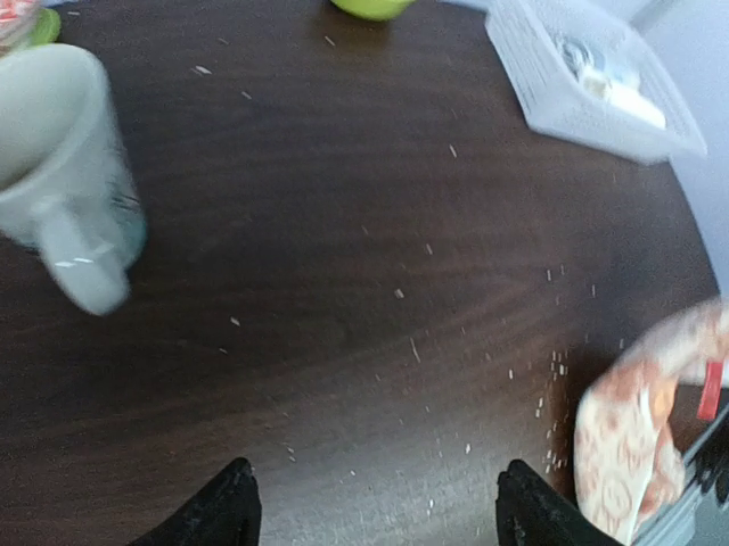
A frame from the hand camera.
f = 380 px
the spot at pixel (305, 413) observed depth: 24.4 centimeters.
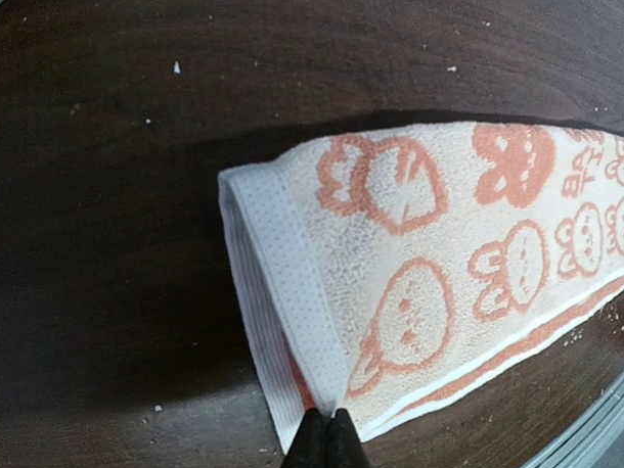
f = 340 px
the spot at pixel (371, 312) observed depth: 12.4 centimeters.
